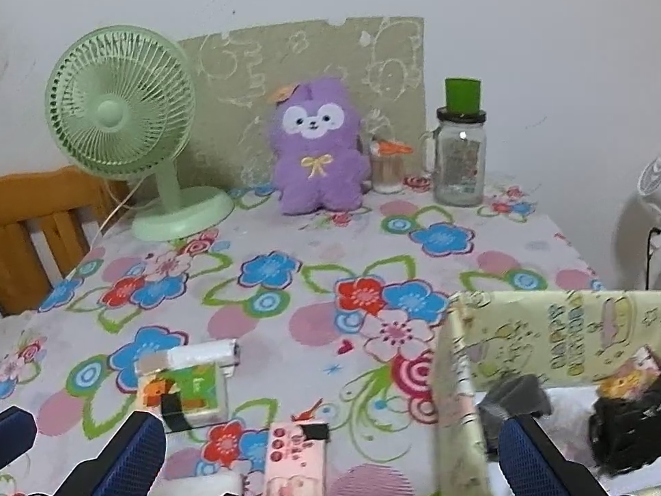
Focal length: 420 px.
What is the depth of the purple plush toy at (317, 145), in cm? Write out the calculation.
True size ≈ 12.7 cm
Endpoints: (272, 149), (357, 142)
Size in the image = sqrt((357 - 272)^2 + (149 - 142)^2) = 85 px
Distance = focal length * true size / size in the image = 420 * 12.7 / 85 = 62.8 cm
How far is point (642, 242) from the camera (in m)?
0.76
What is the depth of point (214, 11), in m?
0.55
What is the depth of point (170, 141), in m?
0.49
